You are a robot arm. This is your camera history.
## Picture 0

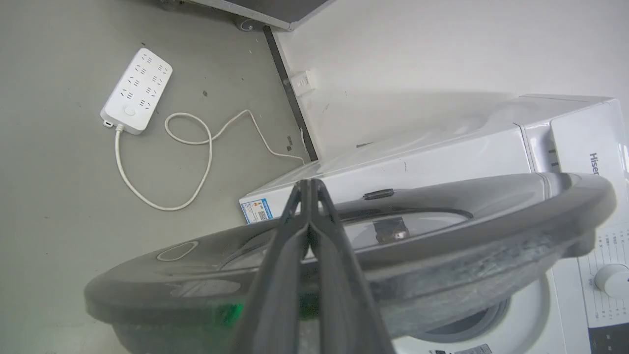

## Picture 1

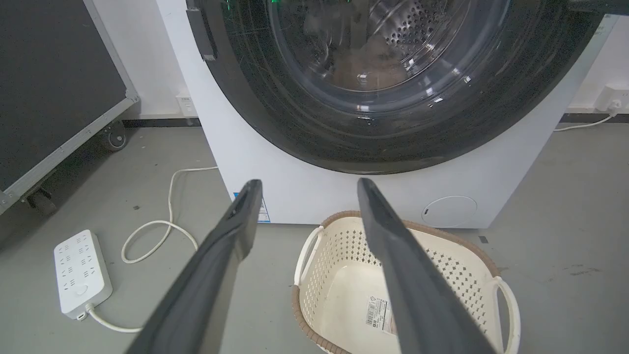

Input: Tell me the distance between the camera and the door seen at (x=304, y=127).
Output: I'd estimate 15.5 in.
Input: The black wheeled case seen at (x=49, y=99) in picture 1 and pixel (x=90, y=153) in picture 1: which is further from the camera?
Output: I'd go with pixel (x=90, y=153) in picture 1.
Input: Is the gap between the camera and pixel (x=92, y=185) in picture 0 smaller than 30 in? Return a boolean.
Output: True
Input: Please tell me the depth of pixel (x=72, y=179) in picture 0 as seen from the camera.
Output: Somewhere near 18.8 in.
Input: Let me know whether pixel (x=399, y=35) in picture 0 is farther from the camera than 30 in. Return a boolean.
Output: True
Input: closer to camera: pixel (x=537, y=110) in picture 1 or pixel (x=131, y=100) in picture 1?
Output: Pixel (x=537, y=110) in picture 1 is closer.
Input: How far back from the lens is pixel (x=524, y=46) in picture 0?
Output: 30.2 in, roughly.
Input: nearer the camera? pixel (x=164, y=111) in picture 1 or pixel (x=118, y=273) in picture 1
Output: Going with pixel (x=118, y=273) in picture 1.
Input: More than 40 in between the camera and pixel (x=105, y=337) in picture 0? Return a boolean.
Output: False
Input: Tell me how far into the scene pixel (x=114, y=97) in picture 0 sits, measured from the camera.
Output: Maybe 21.8 in.
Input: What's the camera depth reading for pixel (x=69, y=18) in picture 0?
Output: Close to 20.9 in.
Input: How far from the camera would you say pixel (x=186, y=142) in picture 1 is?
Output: I'd say 40.3 in.
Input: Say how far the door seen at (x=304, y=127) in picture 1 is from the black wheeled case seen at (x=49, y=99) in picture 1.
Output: They're about 34.0 in apart.
